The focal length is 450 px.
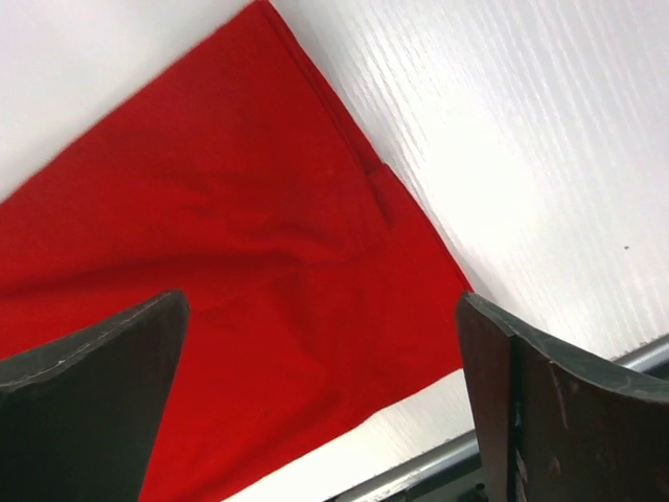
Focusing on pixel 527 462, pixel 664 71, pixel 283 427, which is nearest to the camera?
pixel 527 462

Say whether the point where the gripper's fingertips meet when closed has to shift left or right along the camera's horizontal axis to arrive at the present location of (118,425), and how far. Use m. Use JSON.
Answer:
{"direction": "left", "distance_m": 0.044}

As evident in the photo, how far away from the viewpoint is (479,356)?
12.1 cm

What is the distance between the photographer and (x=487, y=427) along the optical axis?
11.5 centimetres

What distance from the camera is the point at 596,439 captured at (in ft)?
0.22

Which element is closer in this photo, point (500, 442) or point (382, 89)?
point (500, 442)

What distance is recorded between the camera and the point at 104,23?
195 mm

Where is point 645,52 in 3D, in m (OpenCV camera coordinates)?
(0.141, -0.090, 0.201)

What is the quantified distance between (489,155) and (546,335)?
137 mm

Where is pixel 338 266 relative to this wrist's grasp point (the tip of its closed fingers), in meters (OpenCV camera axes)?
(0.008, -0.009, 0.086)

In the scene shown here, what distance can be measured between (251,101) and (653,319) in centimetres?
24.8

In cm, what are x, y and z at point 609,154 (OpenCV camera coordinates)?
(13.5, -4.7, 21.8)

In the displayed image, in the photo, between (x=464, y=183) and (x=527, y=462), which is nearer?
(x=527, y=462)

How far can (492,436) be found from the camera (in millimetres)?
112

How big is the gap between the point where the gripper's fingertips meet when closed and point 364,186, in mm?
83

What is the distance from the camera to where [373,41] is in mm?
199

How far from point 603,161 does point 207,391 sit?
248mm

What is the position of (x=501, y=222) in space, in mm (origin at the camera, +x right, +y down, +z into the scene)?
(86, -15, 230)

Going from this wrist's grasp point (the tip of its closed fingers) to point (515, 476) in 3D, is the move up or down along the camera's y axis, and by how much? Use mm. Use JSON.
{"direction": "down", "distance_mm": 32}

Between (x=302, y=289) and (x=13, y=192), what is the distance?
0.15 meters

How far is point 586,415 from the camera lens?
6.8 cm

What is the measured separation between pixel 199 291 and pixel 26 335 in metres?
0.10

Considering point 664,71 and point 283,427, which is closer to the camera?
point 664,71

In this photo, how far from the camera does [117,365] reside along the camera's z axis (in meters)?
0.10

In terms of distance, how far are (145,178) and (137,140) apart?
1.8cm

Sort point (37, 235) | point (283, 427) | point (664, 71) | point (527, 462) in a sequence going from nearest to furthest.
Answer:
point (527, 462) < point (664, 71) < point (37, 235) < point (283, 427)

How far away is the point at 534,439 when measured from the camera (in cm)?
8.7
